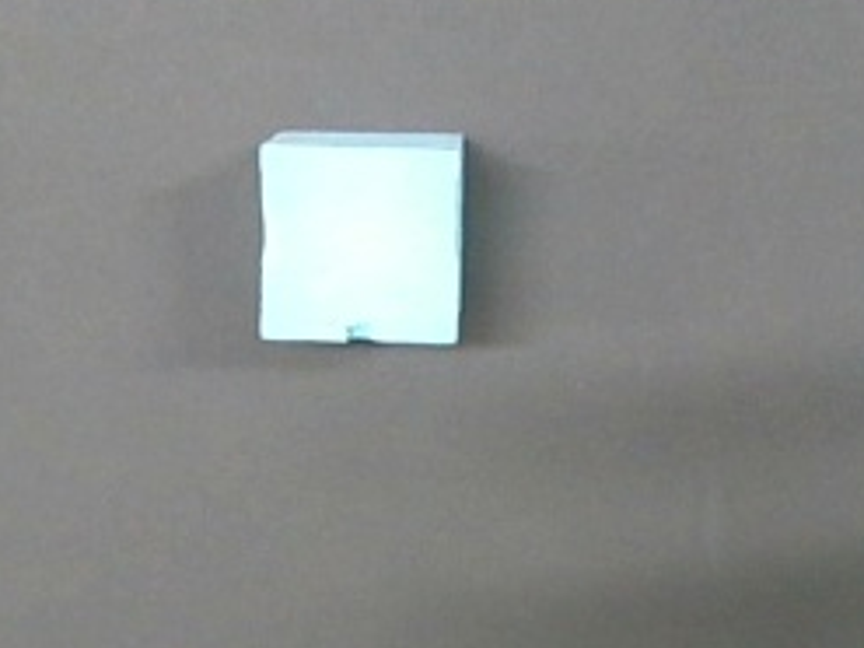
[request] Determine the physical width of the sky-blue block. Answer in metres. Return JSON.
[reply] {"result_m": 0.060}
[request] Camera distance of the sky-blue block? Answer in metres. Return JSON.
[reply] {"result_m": 0.412}
